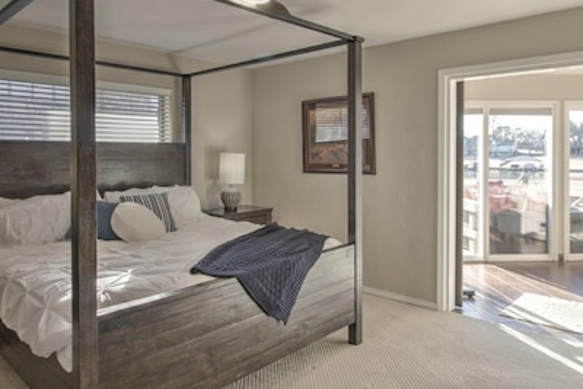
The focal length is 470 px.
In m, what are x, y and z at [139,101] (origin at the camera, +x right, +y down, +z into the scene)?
(-1.47, -0.90, 4.43)

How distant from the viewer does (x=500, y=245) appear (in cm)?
610

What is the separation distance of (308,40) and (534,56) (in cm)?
188

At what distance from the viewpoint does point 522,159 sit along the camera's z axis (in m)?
6.16

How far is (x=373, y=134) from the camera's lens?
178 inches

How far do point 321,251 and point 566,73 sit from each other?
15.6ft

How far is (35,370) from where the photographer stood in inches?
88.0

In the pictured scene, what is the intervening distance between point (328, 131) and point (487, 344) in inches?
97.6

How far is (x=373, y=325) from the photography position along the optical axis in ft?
12.3

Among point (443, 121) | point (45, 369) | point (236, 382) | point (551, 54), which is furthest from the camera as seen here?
point (443, 121)

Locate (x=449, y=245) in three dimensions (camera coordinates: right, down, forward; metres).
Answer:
(1.39, 0.45, 4.14)

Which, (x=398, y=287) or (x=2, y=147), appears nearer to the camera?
(x=2, y=147)

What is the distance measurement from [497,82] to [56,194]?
528 centimetres

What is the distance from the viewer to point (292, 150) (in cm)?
519

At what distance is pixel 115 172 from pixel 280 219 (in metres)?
1.94

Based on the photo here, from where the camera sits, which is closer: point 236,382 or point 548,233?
point 236,382

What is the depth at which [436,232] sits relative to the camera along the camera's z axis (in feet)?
13.6

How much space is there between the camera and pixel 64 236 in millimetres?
3332

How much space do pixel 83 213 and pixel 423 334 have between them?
272 centimetres

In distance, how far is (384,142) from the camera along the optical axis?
4470mm

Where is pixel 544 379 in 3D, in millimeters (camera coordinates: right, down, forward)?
(1526, 1119, 2862)

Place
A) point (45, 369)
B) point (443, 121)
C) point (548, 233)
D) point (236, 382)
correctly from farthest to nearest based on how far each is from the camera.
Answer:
1. point (548, 233)
2. point (443, 121)
3. point (236, 382)
4. point (45, 369)
